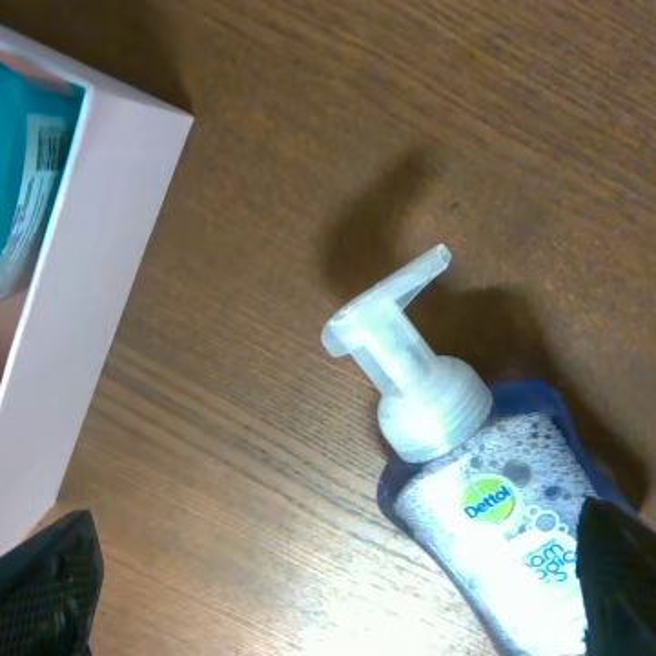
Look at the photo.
<question>Would moving the white pump nozzle left or right bring it to the horizontal centre of the image?</question>
<answer>Left</answer>
<question>Horizontally, does moving the gripper right lead away from the bottle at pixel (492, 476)? True or false?</question>
<answer>False</answer>
<question>Hey, if I nudge the gripper 5 cm forward, are the fingertips going to end up past the bottle? True or false?</question>
<answer>False</answer>
